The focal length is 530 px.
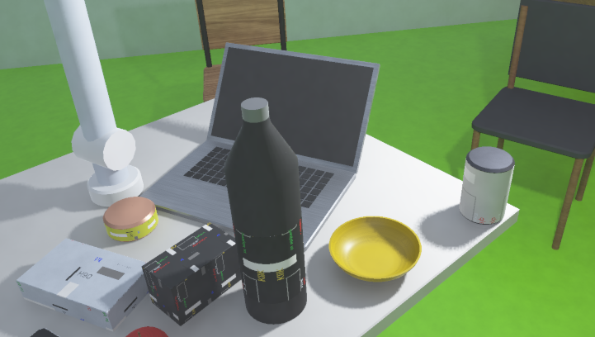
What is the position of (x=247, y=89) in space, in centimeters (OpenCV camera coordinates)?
(-10.1, -16.1, 109.1)

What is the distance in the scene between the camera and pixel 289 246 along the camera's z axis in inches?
26.04

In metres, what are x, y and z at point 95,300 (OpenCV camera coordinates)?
(-0.273, 0.177, 0.731)

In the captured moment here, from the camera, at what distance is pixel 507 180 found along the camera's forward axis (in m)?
0.821

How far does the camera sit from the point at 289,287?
696 millimetres

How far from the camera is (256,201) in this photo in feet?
2.007

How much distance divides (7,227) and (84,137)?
0.678 feet

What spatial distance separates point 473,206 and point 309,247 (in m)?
0.273

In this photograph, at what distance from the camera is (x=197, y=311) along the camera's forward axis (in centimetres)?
74.9

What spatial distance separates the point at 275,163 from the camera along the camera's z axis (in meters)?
0.600

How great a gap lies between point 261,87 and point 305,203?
11.27 inches

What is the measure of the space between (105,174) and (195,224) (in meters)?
0.188

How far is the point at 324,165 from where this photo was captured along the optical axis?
1.019m

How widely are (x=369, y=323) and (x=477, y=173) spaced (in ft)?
0.951

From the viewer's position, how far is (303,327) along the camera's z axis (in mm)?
719

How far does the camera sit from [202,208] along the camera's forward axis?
3.051 ft

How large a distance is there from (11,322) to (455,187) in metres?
0.736

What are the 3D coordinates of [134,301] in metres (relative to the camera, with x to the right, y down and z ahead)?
(-0.229, 0.187, 0.763)
